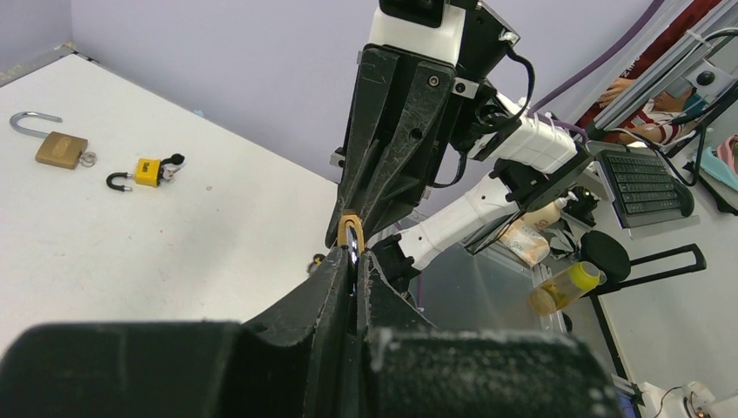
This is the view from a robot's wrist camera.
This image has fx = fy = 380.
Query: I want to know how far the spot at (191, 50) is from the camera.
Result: 0.784 metres
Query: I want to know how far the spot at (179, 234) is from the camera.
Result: 0.632 metres
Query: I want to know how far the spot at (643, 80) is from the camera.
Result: 0.644 metres
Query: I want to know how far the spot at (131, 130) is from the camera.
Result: 0.719 metres
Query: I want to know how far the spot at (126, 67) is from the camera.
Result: 0.832 metres
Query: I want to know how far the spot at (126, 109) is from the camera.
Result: 0.746 metres
